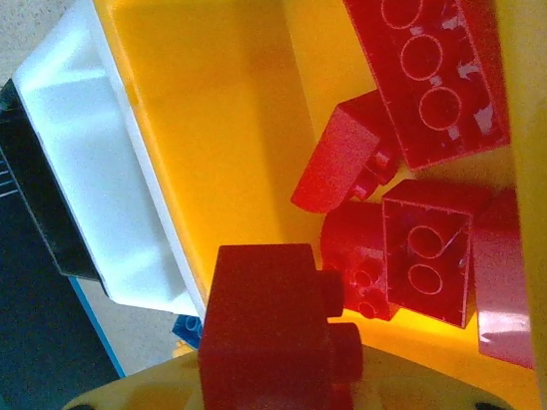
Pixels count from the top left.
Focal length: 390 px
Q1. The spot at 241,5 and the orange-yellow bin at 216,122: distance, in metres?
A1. 0.044

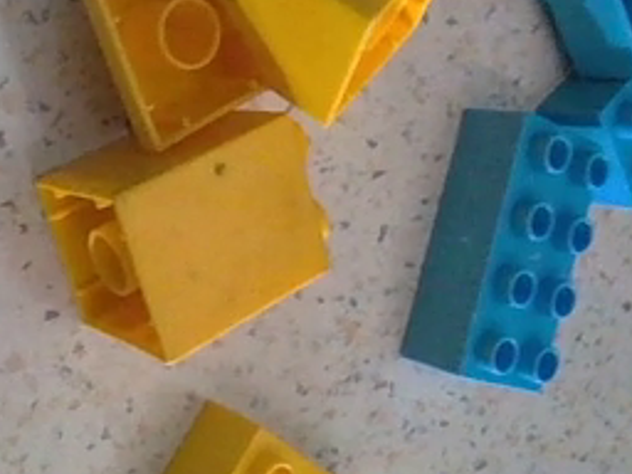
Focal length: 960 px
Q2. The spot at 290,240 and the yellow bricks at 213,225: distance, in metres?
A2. 0.017

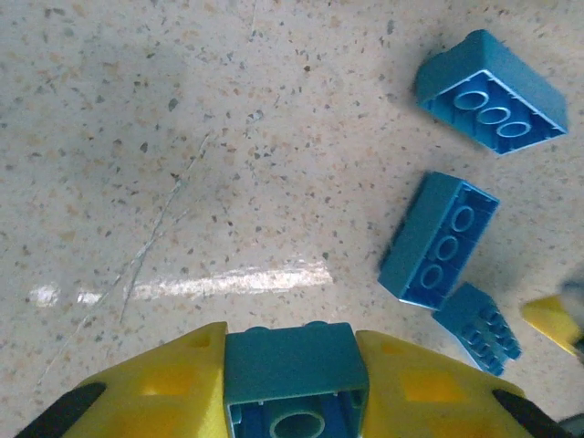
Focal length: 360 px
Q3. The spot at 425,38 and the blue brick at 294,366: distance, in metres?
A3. 0.148

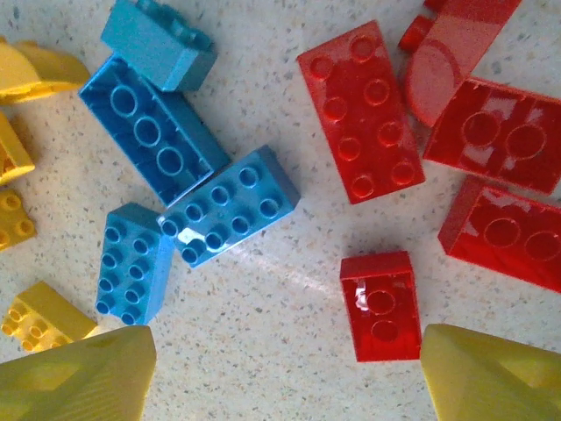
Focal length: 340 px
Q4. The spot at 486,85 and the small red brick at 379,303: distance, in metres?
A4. 0.096

